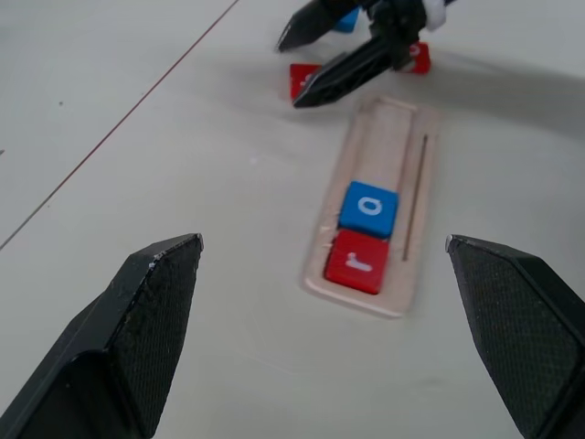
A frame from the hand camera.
<question>Can you measure point (186,81) to the blue block at (346,20)? (Unit: inches)</question>
<answer>5.7 inches</answer>
<question>distance camera the blue block at (346,20)
(Unit: inches)</question>
<answer>11.8 inches</answer>
<question>I'd like to know which is nearer the camera: point (308,174) or point (537,334).</question>
<answer>point (537,334)</answer>
